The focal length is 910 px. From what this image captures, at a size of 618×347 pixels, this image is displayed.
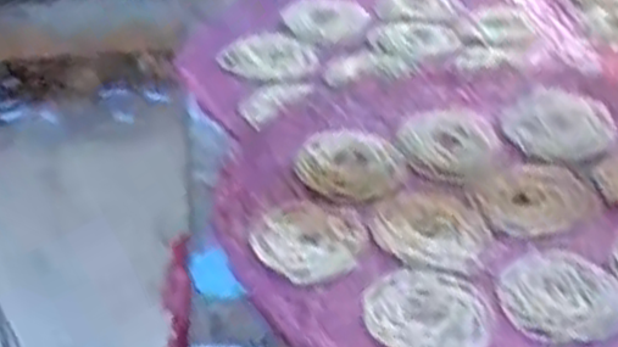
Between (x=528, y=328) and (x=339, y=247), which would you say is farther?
(x=339, y=247)

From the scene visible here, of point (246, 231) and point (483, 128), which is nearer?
point (246, 231)

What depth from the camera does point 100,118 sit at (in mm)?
1102

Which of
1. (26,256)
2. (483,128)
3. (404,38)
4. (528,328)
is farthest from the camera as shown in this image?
(26,256)

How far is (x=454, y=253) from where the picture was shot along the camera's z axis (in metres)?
0.56

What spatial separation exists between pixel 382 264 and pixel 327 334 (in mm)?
63

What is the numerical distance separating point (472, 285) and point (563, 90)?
213 millimetres

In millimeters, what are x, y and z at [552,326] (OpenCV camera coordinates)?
(137, 86, 506)

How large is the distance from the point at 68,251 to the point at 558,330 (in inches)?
38.48

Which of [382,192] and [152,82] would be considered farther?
[152,82]

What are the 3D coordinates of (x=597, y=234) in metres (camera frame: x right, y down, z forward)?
(0.180, 0.038, 0.563)

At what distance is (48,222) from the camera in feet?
4.18

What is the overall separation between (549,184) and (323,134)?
0.16 meters

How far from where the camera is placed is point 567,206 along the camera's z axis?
0.59 metres

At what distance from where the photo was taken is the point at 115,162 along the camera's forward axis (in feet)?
3.91

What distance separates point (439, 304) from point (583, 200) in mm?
138

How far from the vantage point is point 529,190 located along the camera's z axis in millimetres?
604

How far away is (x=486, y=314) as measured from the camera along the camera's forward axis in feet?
1.70

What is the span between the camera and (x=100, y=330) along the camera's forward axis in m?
1.50

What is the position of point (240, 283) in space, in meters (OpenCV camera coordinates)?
(-0.041, 0.065, 0.545)

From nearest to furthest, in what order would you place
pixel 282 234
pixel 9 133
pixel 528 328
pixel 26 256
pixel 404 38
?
pixel 528 328, pixel 282 234, pixel 404 38, pixel 9 133, pixel 26 256

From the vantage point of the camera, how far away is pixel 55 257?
53.06 inches

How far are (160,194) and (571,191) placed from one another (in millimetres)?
766
